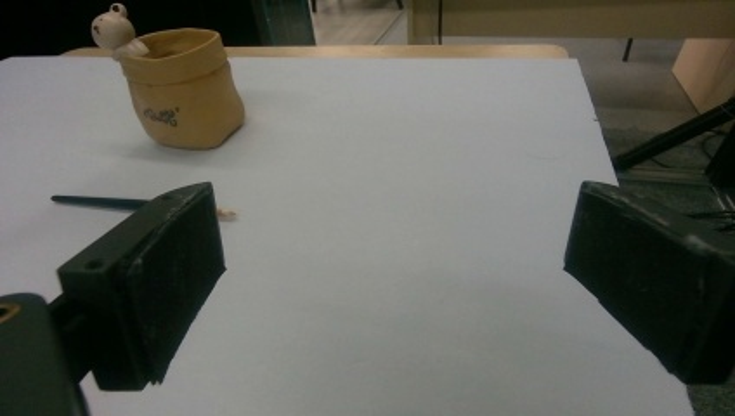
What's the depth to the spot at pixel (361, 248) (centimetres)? 20.9cm
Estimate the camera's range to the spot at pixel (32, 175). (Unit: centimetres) 31.1cm
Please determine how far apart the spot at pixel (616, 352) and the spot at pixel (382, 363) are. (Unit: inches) 3.7in
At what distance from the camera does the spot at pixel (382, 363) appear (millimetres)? 157mm
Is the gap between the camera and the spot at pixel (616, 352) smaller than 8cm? no
